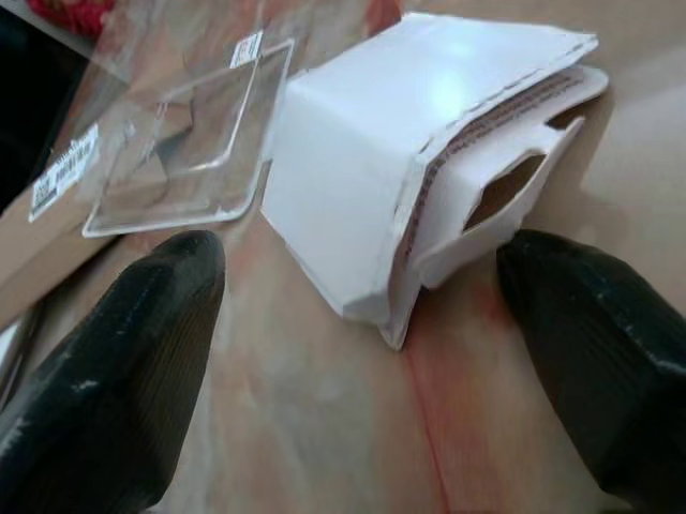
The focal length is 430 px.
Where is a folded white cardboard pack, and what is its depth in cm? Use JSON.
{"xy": [430, 150], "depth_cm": 9.2}
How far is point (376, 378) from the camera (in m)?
0.122
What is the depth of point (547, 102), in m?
0.102
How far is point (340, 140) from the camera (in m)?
0.118
